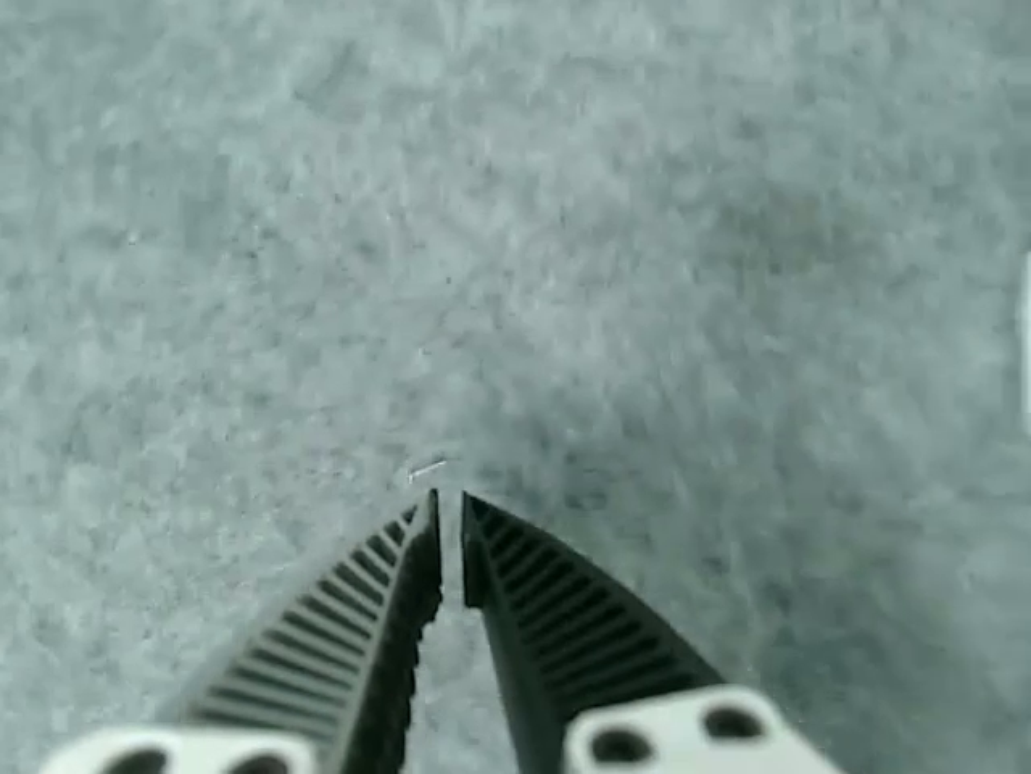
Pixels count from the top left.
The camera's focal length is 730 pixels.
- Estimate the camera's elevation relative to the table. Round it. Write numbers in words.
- Seventeen centimetres
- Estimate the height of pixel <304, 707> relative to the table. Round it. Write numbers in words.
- Eight centimetres
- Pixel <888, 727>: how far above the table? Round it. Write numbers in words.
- Zero centimetres
